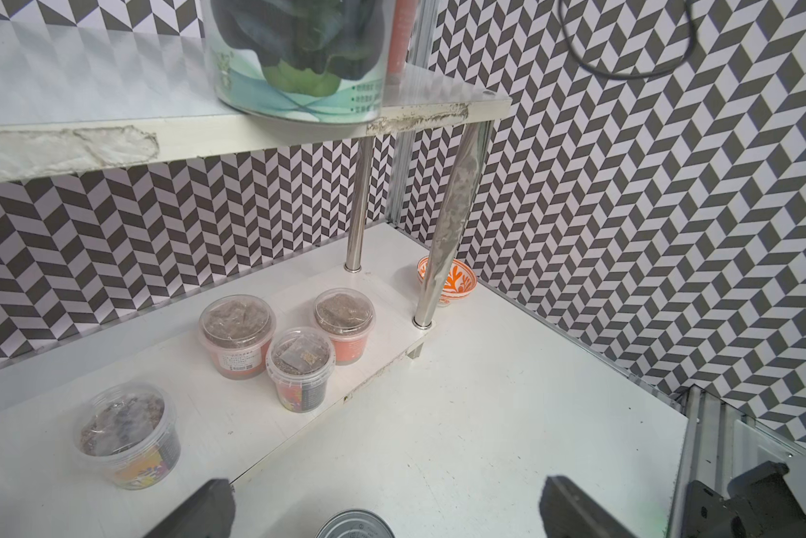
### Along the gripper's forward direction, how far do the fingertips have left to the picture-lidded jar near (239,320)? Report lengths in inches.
9.5 inches.

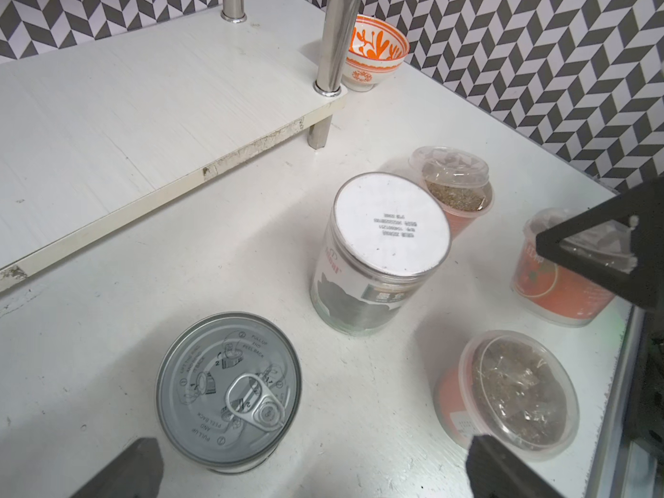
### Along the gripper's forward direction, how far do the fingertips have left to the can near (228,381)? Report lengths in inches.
2.4 inches.

